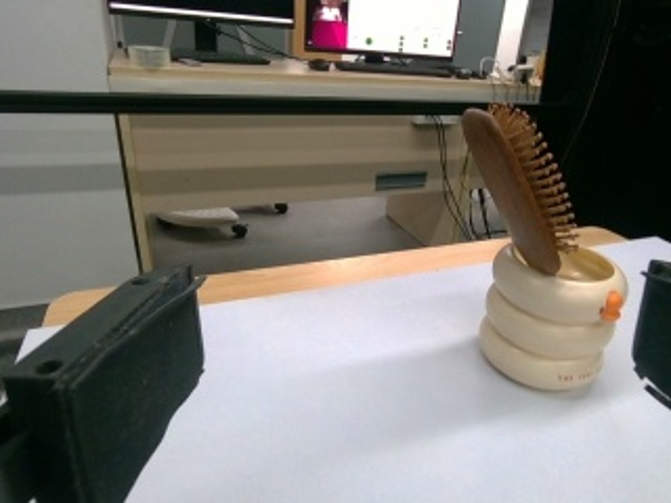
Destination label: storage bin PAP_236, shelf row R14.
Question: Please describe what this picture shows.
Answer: A wooden hairbrush stands in a cream-coloured, ring-shaped holder on a white surface between dark gripper jaws, with a desk and computer monitors in the background.

Question: Which is the closer of the two, the point at (x=214, y=242) or the cup at (x=552, y=321)?
Answer: The cup at (x=552, y=321).

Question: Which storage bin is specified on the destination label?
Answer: The specified storage bin is PAP_236.

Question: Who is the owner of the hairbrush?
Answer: The photo cannot tell.

